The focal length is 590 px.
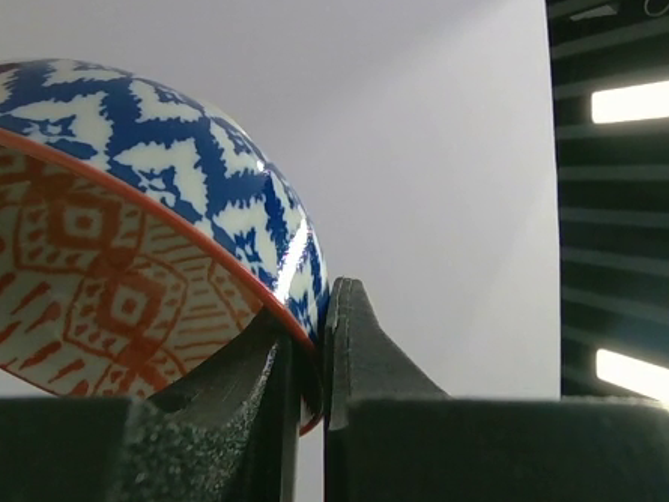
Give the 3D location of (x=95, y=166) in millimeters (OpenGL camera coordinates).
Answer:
(-36, 13, -88)

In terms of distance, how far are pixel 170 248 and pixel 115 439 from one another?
0.456 feet

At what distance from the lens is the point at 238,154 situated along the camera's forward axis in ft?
0.361

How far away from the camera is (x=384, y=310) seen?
65.9 centimetres

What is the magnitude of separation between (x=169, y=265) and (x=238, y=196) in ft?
0.241

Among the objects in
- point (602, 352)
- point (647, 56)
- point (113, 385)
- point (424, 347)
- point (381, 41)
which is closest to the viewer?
point (113, 385)

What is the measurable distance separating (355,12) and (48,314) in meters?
0.538

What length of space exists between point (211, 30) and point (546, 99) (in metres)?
0.425

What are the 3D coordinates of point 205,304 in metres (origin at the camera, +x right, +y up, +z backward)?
(-0.037, -0.015, -0.170)

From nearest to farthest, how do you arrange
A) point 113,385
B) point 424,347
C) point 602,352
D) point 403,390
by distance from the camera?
point 403,390
point 113,385
point 424,347
point 602,352

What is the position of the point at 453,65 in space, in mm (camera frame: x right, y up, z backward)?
(139, 217, -674)

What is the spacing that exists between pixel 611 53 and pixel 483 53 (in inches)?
55.30

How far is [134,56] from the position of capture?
0.539m

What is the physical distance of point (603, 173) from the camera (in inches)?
75.11

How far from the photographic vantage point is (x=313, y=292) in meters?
0.117

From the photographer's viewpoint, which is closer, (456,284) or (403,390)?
(403,390)

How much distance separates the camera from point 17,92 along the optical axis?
0.315 feet

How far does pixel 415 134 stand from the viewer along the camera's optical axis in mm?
661

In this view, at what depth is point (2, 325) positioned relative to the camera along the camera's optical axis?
0.558 feet

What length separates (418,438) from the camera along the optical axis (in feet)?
0.107

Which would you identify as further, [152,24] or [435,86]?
[435,86]

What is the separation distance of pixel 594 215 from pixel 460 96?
148.1 centimetres

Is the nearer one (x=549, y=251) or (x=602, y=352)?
(x=549, y=251)
